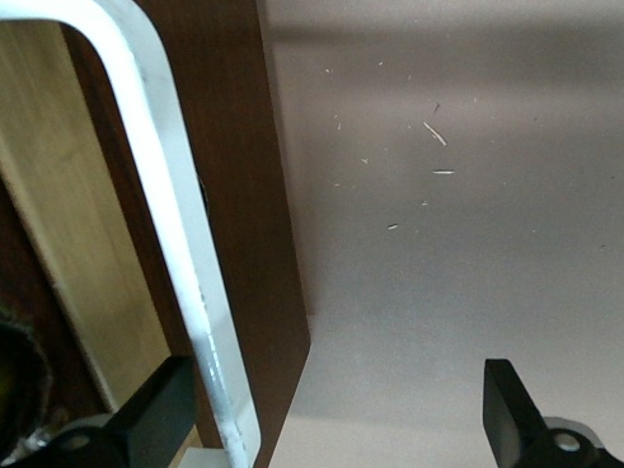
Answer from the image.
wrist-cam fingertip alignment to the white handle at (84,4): Left: 4.7 centimeters, up: 10.4 centimeters
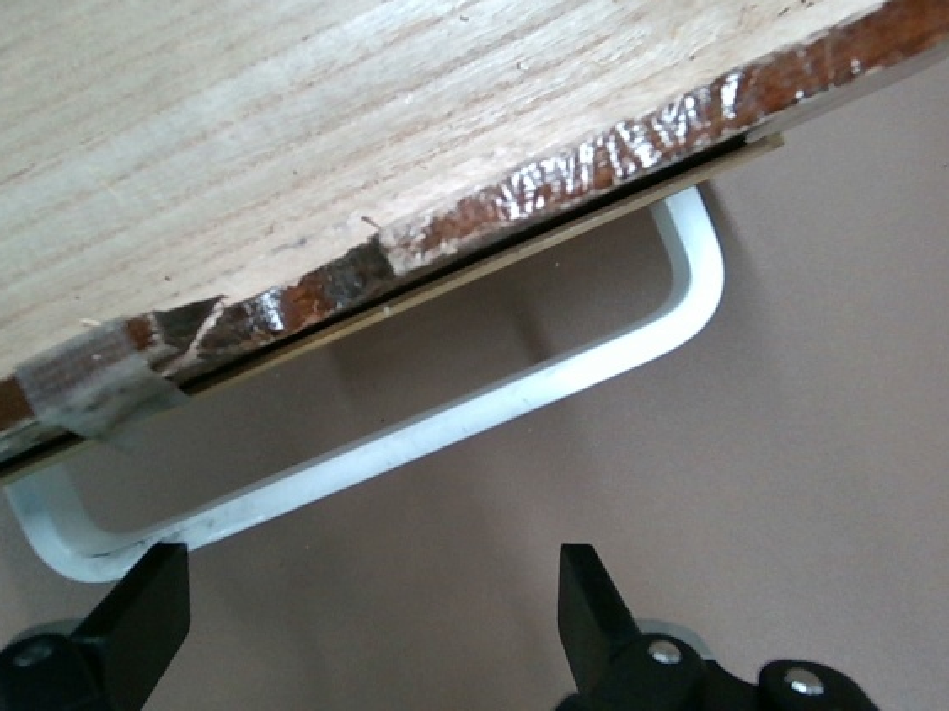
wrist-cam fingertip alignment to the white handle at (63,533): Left: 7.2 centimeters, up: 1.2 centimeters
